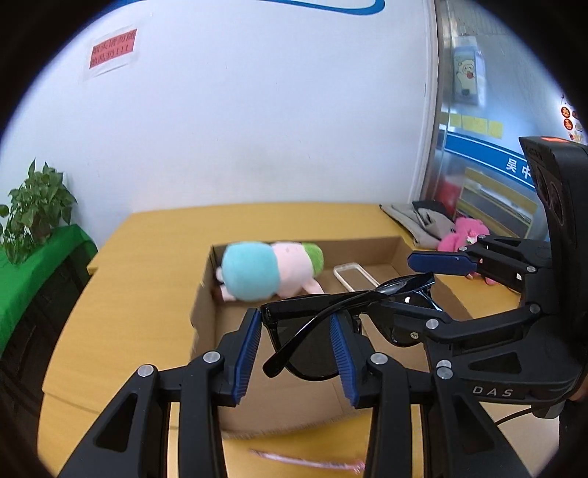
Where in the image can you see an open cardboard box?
(204, 294)

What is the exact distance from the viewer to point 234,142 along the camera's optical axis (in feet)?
2.39

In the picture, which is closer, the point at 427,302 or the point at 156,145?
the point at 427,302

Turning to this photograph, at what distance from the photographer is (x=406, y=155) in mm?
893

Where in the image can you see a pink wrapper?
(305,462)

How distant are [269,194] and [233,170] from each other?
0.574ft

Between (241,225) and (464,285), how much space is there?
0.70 metres

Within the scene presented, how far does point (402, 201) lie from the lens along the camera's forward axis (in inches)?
40.48

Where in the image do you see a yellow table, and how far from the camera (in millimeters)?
(147,257), 511 millimeters

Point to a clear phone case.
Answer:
(355,276)

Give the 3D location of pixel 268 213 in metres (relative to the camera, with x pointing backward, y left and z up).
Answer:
(-0.797, 0.097, 0.147)

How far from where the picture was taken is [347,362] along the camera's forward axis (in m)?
0.08

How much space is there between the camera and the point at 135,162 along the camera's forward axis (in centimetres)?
65.3

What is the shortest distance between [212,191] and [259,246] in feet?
1.81

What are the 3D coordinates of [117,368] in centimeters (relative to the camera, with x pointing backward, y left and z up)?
(-24.9, 29.4, -18.7)

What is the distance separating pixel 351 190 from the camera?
3.079 ft

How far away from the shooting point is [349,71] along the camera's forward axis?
645 mm

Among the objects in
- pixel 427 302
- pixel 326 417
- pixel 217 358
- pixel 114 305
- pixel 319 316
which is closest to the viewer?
pixel 217 358

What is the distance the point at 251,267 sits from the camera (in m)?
0.35

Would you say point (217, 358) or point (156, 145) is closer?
point (217, 358)

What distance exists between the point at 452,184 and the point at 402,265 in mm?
722
